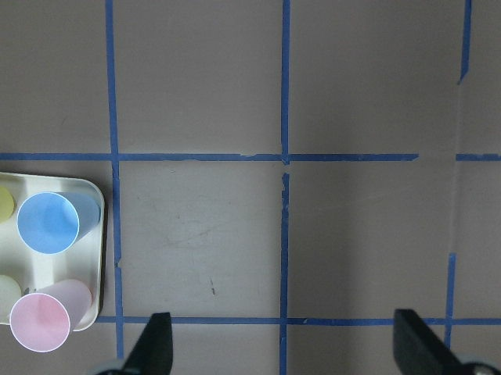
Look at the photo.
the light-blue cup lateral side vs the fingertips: Left.
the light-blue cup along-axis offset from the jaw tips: 333 mm.
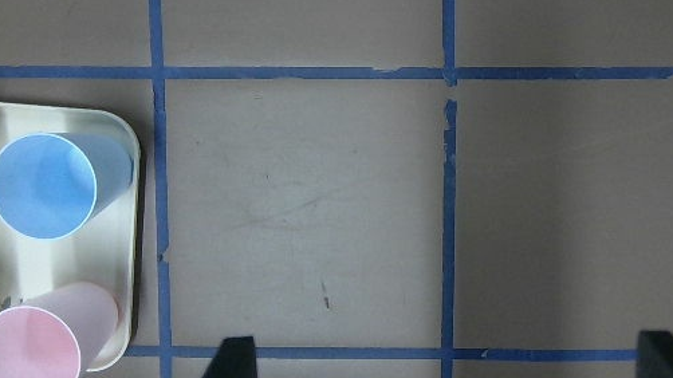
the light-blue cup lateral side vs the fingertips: Left.
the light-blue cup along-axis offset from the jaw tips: 330 mm.
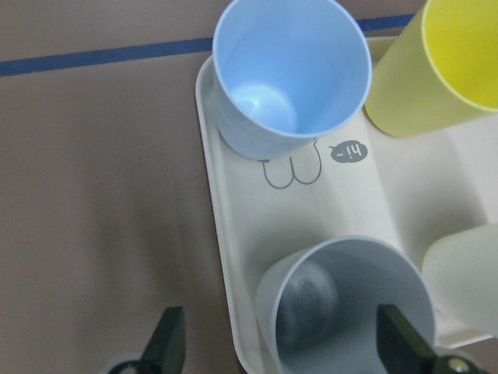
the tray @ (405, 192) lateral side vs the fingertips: Right.
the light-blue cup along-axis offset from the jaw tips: 74 mm.
